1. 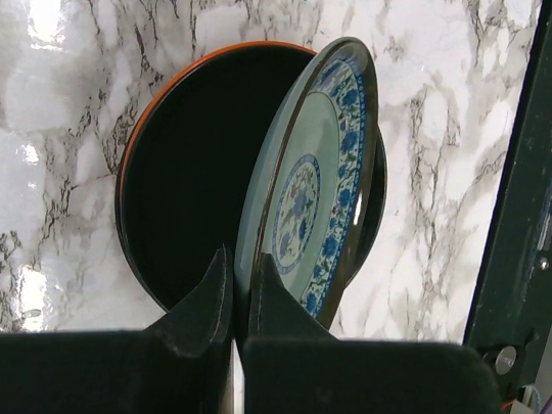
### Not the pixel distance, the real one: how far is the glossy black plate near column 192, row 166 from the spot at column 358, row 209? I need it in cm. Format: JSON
{"value_cm": 9.9}

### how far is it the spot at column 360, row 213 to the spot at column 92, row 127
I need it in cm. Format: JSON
{"value_cm": 15.0}

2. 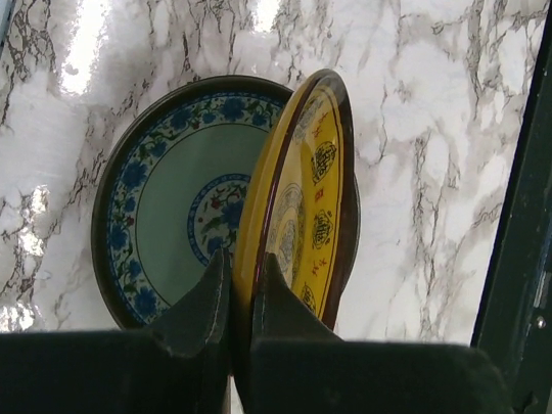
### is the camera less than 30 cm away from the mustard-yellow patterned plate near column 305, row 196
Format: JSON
{"value": true}

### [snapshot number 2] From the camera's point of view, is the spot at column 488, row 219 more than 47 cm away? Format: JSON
{"value": false}

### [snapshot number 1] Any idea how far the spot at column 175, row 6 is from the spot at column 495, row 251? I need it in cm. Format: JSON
{"value_cm": 33.0}

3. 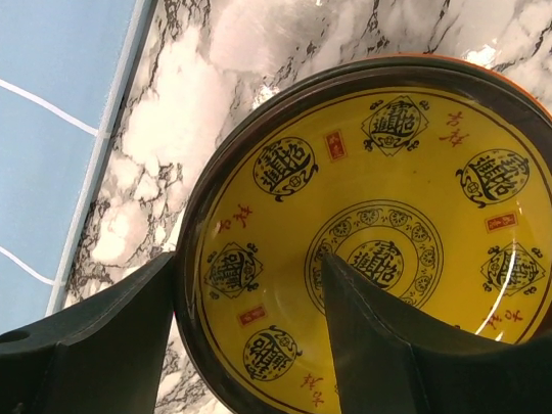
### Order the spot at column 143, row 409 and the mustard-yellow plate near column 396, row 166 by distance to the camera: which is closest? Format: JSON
{"value": "spot at column 143, row 409"}

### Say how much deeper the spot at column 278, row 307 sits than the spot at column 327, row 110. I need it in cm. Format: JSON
{"value_cm": 2.1}

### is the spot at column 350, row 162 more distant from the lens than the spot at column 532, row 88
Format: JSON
{"value": false}

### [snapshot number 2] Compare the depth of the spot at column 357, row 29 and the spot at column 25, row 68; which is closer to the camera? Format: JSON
{"value": "spot at column 25, row 68"}

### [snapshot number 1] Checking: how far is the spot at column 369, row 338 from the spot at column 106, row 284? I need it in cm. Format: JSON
{"value_cm": 19.8}

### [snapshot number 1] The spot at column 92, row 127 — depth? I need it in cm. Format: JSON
{"value_cm": 19.2}

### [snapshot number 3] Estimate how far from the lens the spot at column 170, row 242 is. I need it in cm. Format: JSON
{"value_cm": 19.7}

